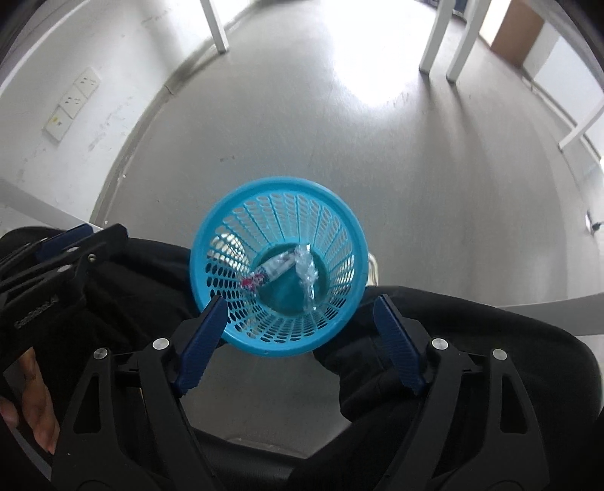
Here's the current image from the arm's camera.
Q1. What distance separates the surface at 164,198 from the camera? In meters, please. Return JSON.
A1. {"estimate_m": 0.649}

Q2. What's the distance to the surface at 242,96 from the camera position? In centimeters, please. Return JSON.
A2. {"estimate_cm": 74.6}

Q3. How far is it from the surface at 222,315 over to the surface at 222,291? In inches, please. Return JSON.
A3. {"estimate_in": 12.2}

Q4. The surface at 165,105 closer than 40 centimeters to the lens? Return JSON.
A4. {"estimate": false}

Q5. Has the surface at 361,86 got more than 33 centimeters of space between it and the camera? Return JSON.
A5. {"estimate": true}

